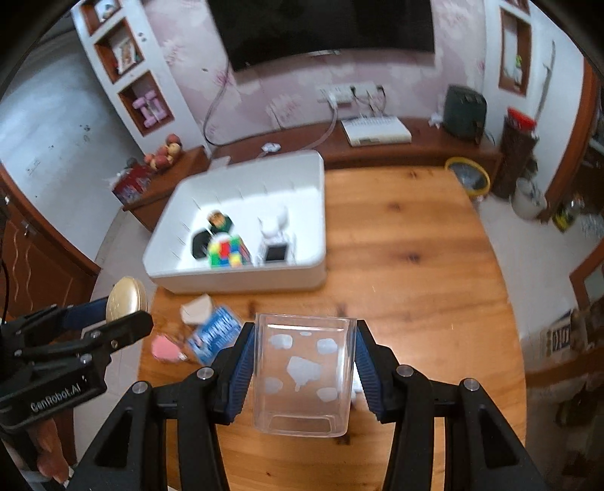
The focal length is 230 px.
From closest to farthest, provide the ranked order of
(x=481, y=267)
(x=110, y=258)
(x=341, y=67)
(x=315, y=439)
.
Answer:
(x=315, y=439) → (x=481, y=267) → (x=341, y=67) → (x=110, y=258)

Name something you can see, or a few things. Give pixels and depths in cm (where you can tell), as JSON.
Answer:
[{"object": "clear cup", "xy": [302, 372]}, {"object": "tabletop", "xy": [415, 264], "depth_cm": 32.2}]

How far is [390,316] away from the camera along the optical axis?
292 millimetres

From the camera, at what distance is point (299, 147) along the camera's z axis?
104.3 cm

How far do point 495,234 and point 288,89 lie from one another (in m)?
1.364

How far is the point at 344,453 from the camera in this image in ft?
0.694

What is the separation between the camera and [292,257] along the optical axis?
0.348m

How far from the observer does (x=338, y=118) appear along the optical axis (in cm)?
112.1

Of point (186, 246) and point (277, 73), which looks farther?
point (277, 73)

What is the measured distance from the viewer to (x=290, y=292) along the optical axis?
338 mm

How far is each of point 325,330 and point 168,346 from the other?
315 mm

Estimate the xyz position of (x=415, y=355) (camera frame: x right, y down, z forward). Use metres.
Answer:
(0.139, 0.114, 0.258)

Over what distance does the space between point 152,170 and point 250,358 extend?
4.470 feet

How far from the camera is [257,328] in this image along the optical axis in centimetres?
11.4

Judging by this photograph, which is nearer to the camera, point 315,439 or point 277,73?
point 315,439

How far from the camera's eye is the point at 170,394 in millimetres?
63

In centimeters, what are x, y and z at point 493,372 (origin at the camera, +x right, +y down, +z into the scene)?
(25.4, 14.4, 21.4)

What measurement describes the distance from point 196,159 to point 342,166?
0.765 metres
